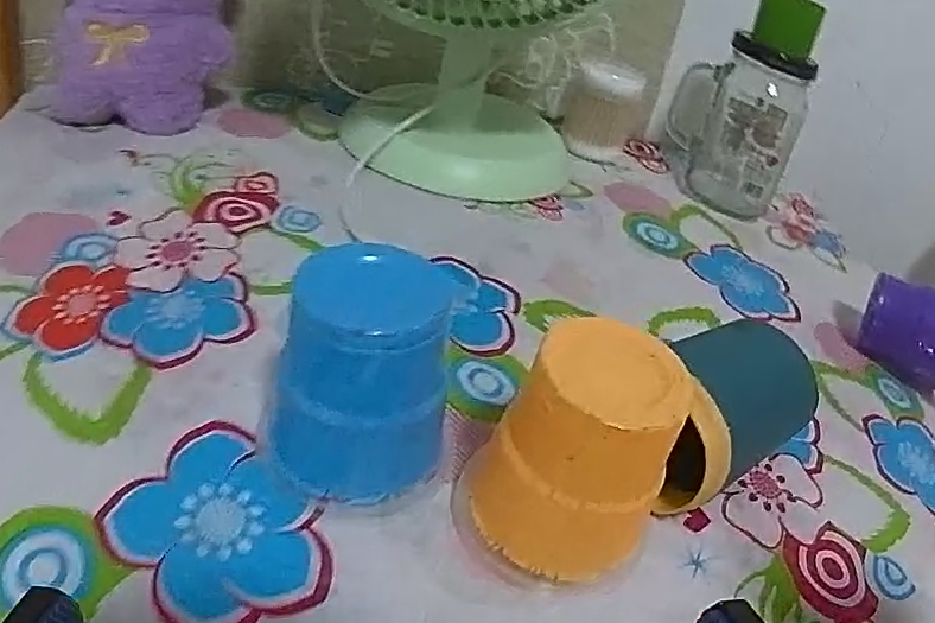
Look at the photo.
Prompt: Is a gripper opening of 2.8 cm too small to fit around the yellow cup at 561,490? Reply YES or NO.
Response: YES

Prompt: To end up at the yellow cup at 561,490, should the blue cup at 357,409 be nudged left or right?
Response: right

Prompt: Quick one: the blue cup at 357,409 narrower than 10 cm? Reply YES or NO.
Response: YES

